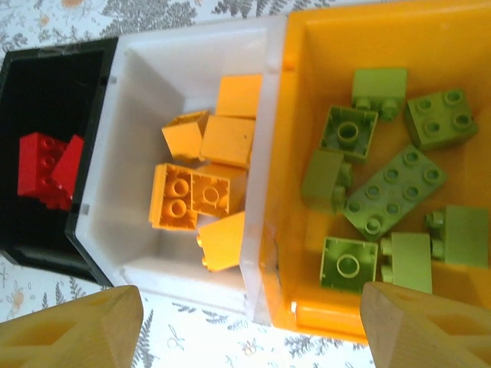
Prompt: How much more forward travel do the fingers need to be level with the red lego seen at (65, 172)? Report lengths in centimetres. Format: JSON
Response: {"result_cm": 14.2}

Prompt: Tell me how much farther the gripper must advance to line up with the white translucent bin seen at (167, 72). Report lengths in centimetres. Format: JSON
Response: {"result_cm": 17.4}

Prompt: Approach-axis distance from fingertips to the orange bin seen at (439, 38), please. Report lengths in centimetres. Format: JSON
Response: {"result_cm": 10.3}

Prompt: hmm, the orange bin seen at (439, 38)... left of my hand or right? Format: JSON
Response: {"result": "right"}

Prompt: Does the hand's line of travel pass the white translucent bin seen at (167, 72) at a distance of 4 cm or less? Format: JSON
Response: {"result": false}

Prompt: Relative to my fingertips, how far to the side is the red lego seen at (65, 172)? Report lengths in centimetres. Format: JSON Use signs: + is left.
Response: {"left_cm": 14.0}

Prompt: How far should the fingers shift up or down, in the wrist frame, to be in line with the orange bin seen at (439, 38)? Report lengths in centimetres. Format: JSON Use signs: + is up.
Response: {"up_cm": 7.5}

